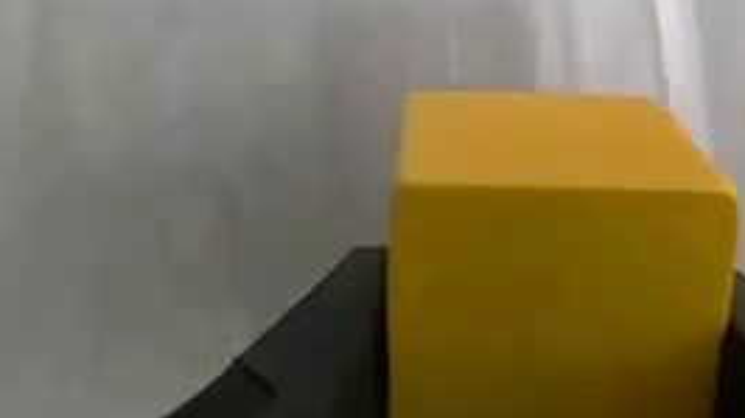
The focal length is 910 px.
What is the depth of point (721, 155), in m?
0.13
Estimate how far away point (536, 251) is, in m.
0.07
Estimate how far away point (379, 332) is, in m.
0.09
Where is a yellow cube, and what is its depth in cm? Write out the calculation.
Pixel: (564, 209)
Endpoints: (390, 281), (729, 292)
Apparent span = √((729 - 390)² + (292 - 281)²) = 339 px
True span ≈ 2.9 cm
Depth = focal length × true span / apparent span = 910 × 2.9 / 339 = 7.8 cm
